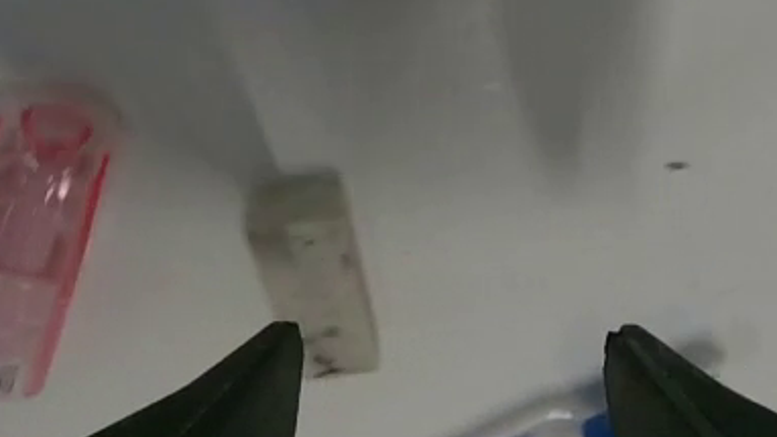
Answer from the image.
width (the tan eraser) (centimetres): 2.1
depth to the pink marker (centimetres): 15.3
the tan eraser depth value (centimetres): 16.7
